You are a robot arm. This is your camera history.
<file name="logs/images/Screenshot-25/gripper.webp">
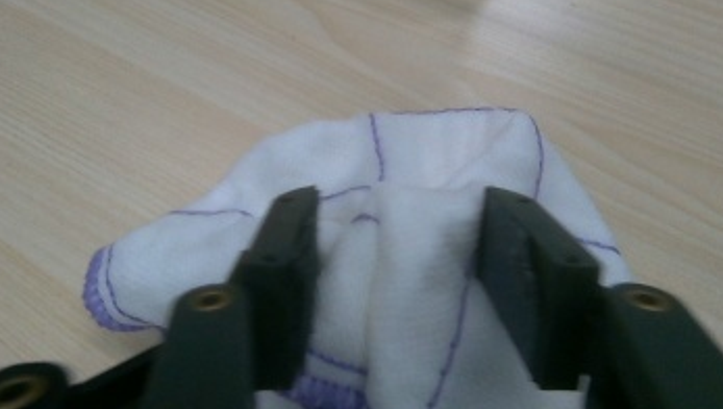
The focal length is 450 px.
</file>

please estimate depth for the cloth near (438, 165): 12.8 cm
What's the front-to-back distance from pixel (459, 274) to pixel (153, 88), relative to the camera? 8.3 cm
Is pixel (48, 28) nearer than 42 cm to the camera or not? yep
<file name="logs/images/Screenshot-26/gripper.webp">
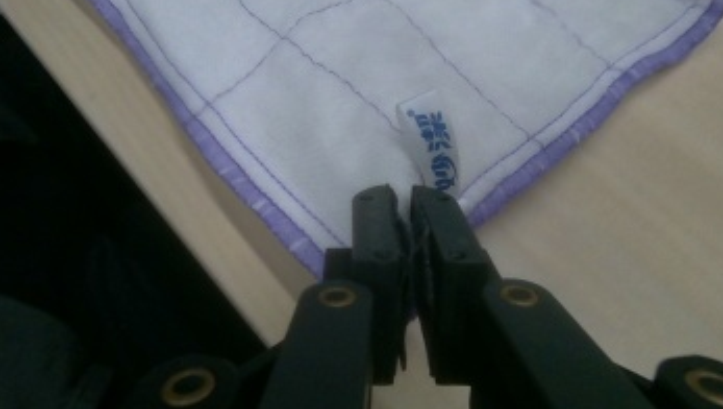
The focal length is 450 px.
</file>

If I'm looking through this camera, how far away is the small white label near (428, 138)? 11.8 cm
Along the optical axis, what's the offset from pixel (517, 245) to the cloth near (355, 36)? 2.5 cm
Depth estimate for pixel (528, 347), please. 5.7 cm
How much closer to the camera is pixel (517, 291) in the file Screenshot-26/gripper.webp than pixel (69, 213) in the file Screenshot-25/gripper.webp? 8.3 cm
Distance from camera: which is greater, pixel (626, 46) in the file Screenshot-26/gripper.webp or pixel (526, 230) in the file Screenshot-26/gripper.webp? pixel (626, 46) in the file Screenshot-26/gripper.webp
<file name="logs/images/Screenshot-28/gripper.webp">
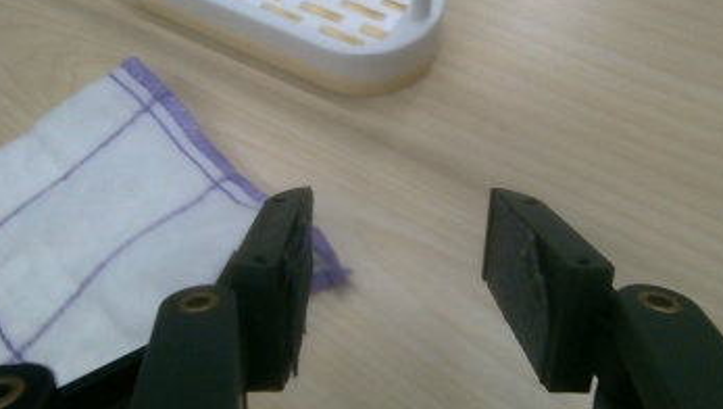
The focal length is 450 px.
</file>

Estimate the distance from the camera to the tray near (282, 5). 20.1 cm
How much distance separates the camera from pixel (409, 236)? 16.7 cm
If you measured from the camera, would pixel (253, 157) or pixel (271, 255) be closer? pixel (271, 255)
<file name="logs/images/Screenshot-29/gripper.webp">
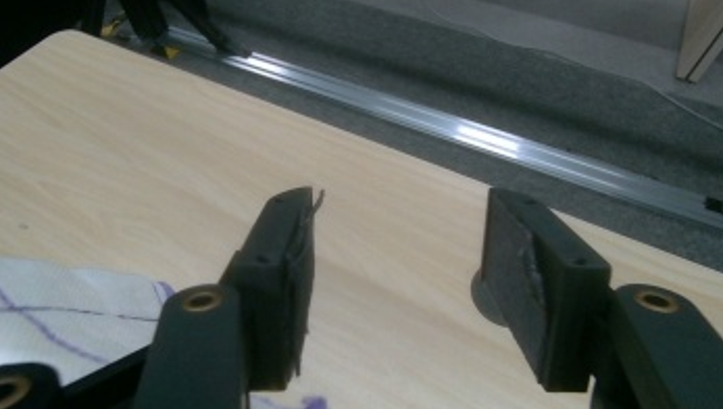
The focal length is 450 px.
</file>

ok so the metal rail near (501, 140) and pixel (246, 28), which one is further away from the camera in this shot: pixel (246, 28)
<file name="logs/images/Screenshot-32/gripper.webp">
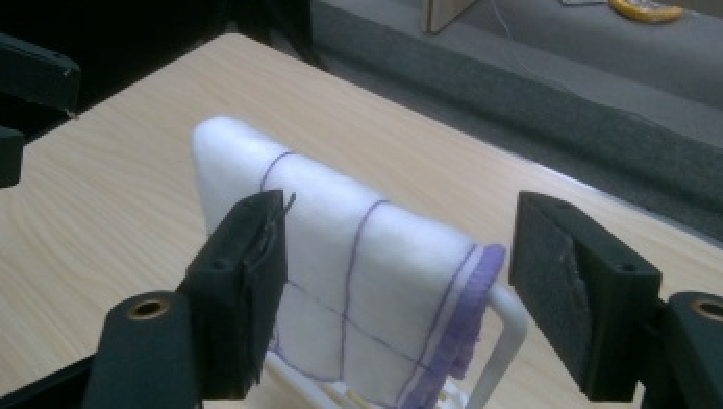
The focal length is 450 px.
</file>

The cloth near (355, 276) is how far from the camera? 16.8 cm
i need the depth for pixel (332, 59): 166.5 cm
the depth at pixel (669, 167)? 125.7 cm
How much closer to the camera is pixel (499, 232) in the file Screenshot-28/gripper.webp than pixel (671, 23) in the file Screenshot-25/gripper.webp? 10.4 cm
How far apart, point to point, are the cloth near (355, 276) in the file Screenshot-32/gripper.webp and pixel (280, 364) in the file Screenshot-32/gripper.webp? 16.6 cm
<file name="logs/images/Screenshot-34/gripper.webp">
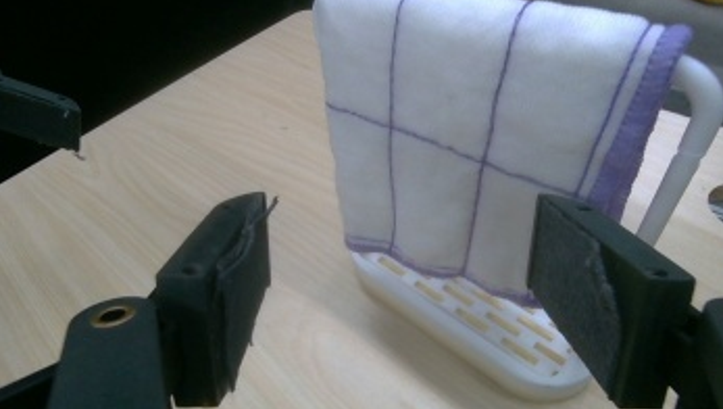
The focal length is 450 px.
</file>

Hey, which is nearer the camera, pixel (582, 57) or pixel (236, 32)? pixel (582, 57)
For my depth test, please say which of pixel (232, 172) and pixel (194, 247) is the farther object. pixel (232, 172)
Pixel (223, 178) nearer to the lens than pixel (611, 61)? nope
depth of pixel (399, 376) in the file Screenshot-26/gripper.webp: 12.5 cm
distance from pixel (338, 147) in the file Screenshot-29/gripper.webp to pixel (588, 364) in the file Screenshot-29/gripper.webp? 34.1 cm
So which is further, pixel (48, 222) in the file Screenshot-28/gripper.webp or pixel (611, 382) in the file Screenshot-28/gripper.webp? pixel (48, 222) in the file Screenshot-28/gripper.webp
